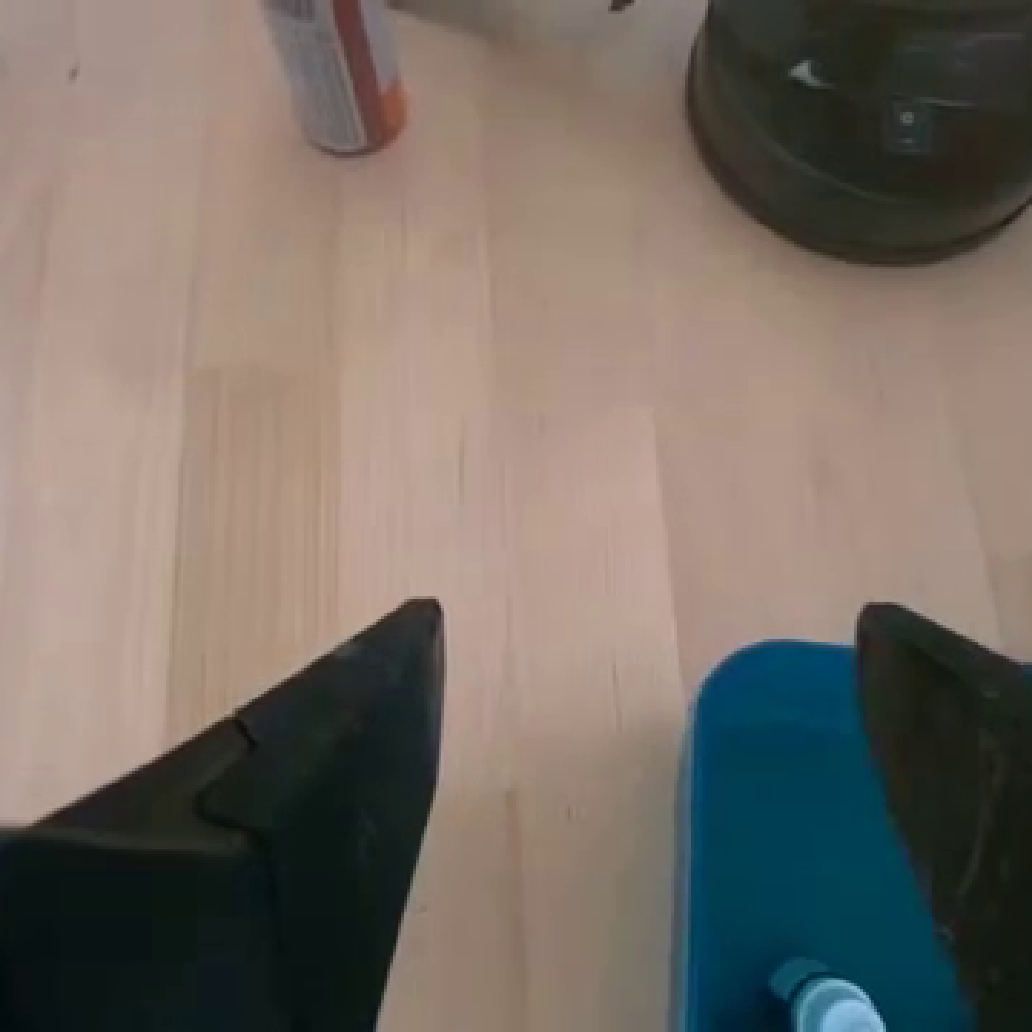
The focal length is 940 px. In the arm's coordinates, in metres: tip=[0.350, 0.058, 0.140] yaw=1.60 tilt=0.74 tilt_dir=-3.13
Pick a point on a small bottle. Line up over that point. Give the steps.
Small bottle: at (325, 73)
Spot straight below the gripper: (593, 794)
Error right in the picture ≈ -0.079 m
Error up in the picture ≈ 0.199 m
Picture right, in the arm's axes = (cos(yaw), sin(yaw)) = (cos(1.60), sin(1.60)) = (-0.029, 1.000)
Picture up, in the arm's axes = (-sin(yaw), cos(yaw)) = (-1.000, -0.029)
Move = error right × picture right + error up × picture up = -0.079 × (-0.029, 1.000) + 0.199 × (-1.000, -0.029) = (-0.197, -0.085) m
New position = tip + move = (0.350, 0.058) + (-0.197, -0.085) = (0.153, -0.027) m
Distance to move = √((-0.197)² + (-0.085)²) = 0.215 m
Lined up already (within 0.02 m)? 0.215 ≥ 0.02, so no
